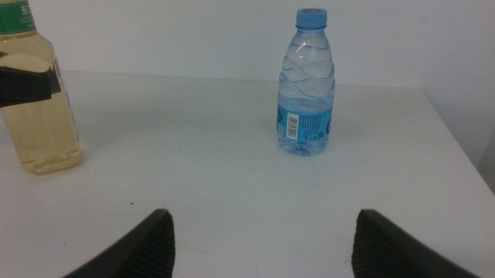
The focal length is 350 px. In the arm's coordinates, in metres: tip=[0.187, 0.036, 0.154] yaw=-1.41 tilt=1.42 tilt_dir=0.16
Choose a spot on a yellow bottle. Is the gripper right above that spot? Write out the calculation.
Yellow bottle: pixel (39, 116)
Where the gripper would land: below the picture
Gap right in the picture ~ -0.220 m
Gap up in the picture ~ 0.235 m
Picture right, in the arm's axes = (cos(yaw), sin(yaw)) = (cos(-1.41), sin(-1.41)) = (0.160, -0.987)
Picture up, in the arm's axes = (-sin(yaw), cos(yaw)) = (0.987, 0.160)
Move = gap right * picture right + gap up * picture up = -0.220 * (0.160, -0.987) + 0.235 * (0.987, 0.160) = (0.197, 0.255) m
Goal = tip + move = (0.187, 0.036) + (0.197, 0.255) = (0.384, 0.291) m
Distance to move = sqrt(0.197**2 + 0.255**2) = 0.322 m
Lined up (within 0.02 m)? 0.322 >= 0.02, so no
